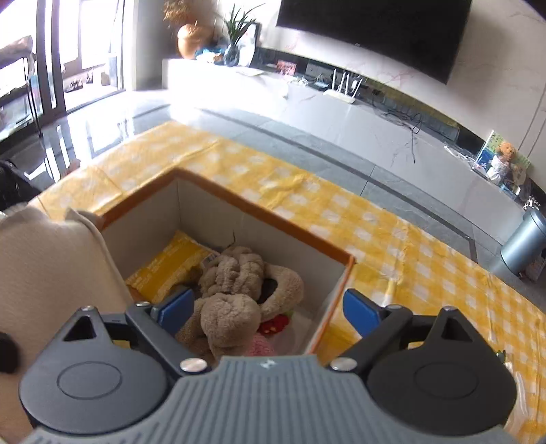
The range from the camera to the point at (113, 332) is 3 in.
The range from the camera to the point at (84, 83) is 77 in.
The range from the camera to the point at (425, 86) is 47 in.
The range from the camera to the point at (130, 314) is 3 in.
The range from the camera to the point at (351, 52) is 51 in.
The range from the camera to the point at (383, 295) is 12 in.
